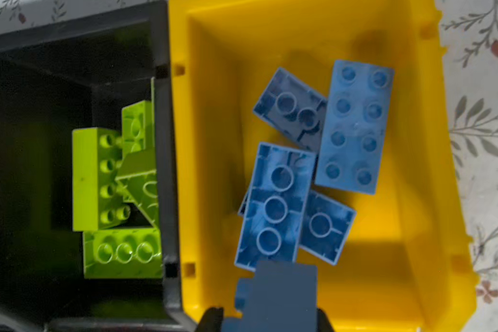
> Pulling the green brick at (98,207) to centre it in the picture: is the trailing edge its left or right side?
left
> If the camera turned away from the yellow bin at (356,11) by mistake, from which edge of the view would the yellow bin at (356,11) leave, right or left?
right
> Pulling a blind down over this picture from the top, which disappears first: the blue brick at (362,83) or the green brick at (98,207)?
the blue brick
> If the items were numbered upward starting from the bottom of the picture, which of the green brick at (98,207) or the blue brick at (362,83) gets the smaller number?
the green brick
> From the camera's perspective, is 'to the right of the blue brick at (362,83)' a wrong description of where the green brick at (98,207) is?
yes
